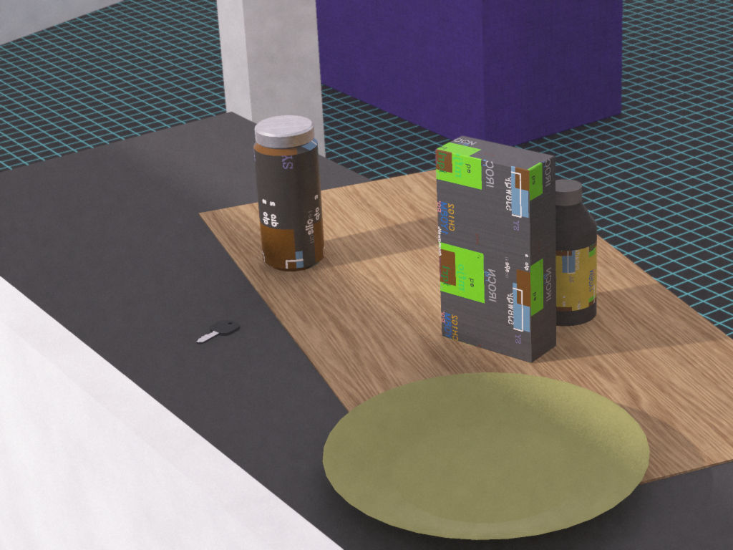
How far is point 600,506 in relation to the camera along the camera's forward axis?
4.073ft

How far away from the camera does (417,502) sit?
129.0 centimetres

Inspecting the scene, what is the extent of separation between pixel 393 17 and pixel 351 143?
35.3cm

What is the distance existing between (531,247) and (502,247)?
2.9cm

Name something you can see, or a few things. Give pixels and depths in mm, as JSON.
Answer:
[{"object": "jar", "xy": [288, 193], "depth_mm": 1647}, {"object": "key", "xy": [220, 330], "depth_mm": 1576}]

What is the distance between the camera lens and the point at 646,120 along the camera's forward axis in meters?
4.525

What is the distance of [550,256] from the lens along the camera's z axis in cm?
147.4

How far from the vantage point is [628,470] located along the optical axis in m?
1.287

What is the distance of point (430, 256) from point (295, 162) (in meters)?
0.171

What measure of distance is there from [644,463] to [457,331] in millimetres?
289

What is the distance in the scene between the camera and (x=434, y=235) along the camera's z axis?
1750 millimetres

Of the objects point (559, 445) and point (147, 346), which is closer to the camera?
point (559, 445)

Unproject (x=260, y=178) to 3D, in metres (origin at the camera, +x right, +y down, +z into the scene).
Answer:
(-0.101, -0.092, 1.655)

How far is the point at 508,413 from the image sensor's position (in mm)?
1396

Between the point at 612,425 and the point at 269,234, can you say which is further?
the point at 269,234

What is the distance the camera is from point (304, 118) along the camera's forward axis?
1.663 metres

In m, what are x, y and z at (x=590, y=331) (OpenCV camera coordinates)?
(0.198, 0.050, 1.538)

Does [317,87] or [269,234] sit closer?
[269,234]
